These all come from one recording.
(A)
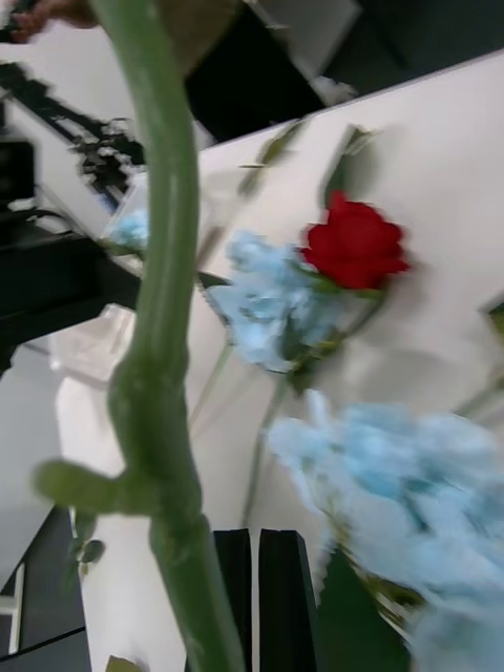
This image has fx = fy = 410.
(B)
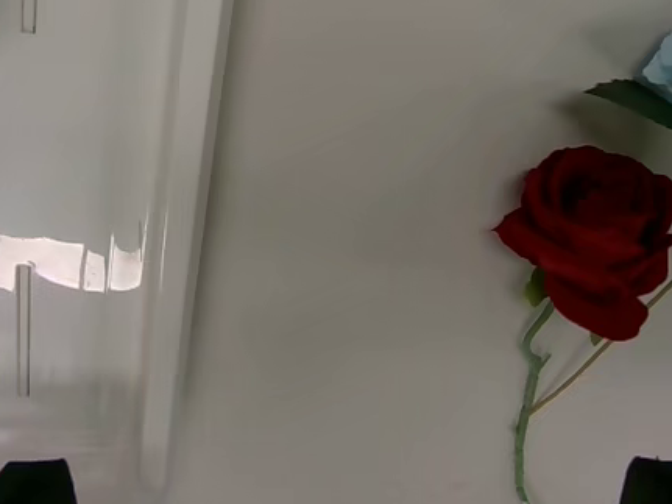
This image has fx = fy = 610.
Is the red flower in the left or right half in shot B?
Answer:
right
